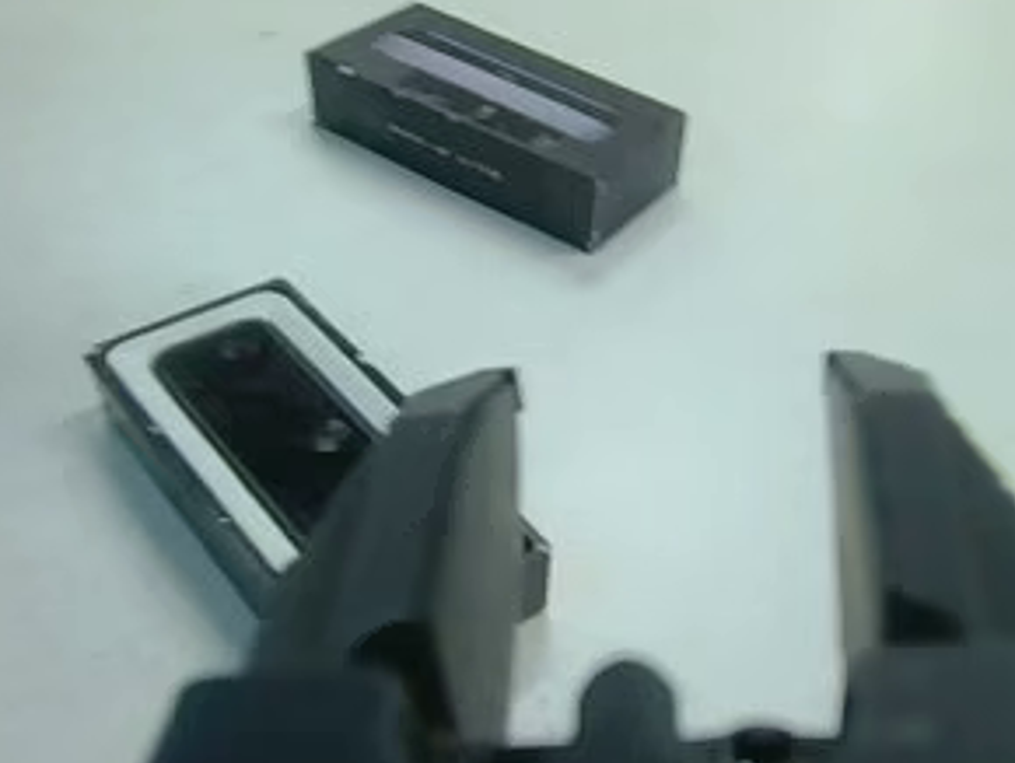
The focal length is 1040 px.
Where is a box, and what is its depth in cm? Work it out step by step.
Location: (477, 113)
Edge pixels: (315, 49), (661, 192)
Apparent span = sqrt((661 - 315)^2 + (192 - 49)^2) = 374 px
Physical span: about 11.7 cm
Depth = focal length * physical span / apparent span = 1040 * 11.7 / 374 = 32.5 cm
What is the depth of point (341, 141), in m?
0.340
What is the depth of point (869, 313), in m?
0.314
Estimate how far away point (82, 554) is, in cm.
21.6
